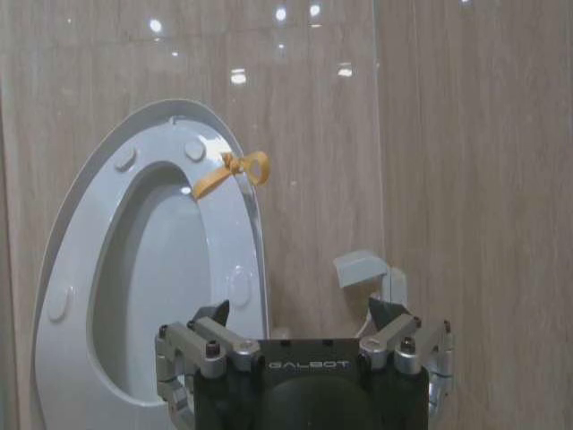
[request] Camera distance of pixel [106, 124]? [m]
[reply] 0.817 meters
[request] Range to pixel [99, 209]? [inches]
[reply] 20.0 inches
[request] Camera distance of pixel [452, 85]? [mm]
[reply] 507 millimeters
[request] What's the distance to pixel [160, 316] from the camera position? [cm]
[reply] 51.1 centimeters
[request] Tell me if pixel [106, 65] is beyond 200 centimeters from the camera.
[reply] no
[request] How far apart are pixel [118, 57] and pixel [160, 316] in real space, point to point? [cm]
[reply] 63.1 centimeters
